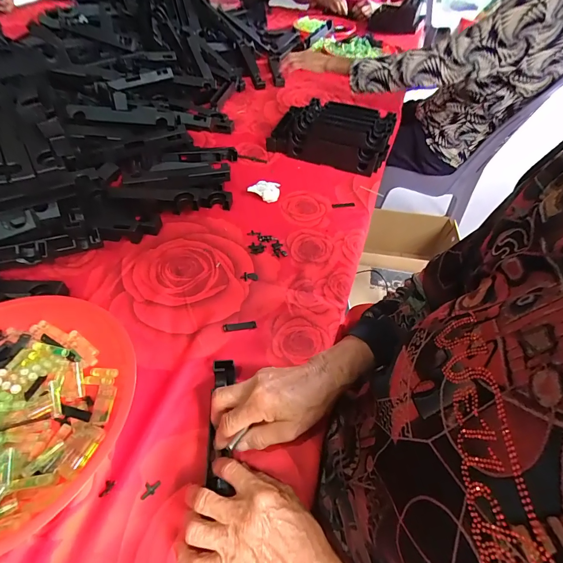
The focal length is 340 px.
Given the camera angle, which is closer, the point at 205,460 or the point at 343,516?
the point at 343,516

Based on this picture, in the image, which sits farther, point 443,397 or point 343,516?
point 343,516

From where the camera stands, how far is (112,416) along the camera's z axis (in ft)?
1.20

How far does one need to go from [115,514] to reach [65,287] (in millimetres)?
315

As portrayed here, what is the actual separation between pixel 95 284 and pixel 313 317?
0.33 meters

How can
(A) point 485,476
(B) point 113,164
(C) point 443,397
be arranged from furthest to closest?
1. (B) point 113,164
2. (C) point 443,397
3. (A) point 485,476

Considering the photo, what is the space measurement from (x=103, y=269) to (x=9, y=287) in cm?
11.9

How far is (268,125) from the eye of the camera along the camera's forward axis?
0.89 metres

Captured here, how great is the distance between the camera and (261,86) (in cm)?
100.5

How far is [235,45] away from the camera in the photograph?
1085 millimetres

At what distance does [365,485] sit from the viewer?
296 mm

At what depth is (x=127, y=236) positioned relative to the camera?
0.58 meters

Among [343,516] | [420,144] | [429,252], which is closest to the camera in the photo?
[343,516]

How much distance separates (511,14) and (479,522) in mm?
992

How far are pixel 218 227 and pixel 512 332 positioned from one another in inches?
19.84

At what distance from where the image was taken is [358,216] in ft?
2.21

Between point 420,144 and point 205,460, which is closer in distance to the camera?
point 205,460

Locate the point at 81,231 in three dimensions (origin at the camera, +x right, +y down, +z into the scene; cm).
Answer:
(-31.6, -7.9, 53.8)

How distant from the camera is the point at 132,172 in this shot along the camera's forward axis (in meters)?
0.70

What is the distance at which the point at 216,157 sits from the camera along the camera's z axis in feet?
2.49

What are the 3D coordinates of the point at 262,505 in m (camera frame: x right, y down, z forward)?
(-0.016, 0.183, 0.276)

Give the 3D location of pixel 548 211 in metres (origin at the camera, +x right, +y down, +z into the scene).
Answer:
(0.181, -0.048, 0.230)

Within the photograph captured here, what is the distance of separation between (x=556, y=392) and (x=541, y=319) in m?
0.04
